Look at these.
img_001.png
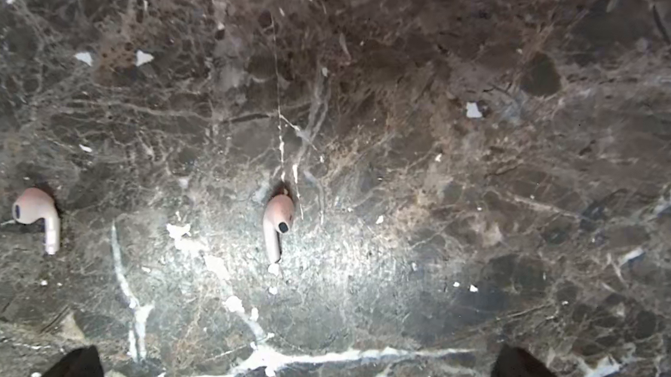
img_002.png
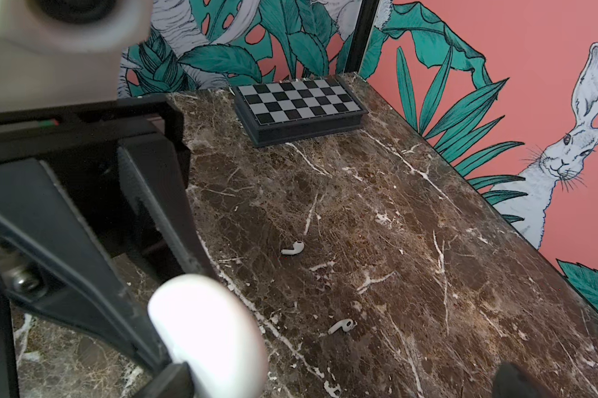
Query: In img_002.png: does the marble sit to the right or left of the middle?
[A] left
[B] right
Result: B
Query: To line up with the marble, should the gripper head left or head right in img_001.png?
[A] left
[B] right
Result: B
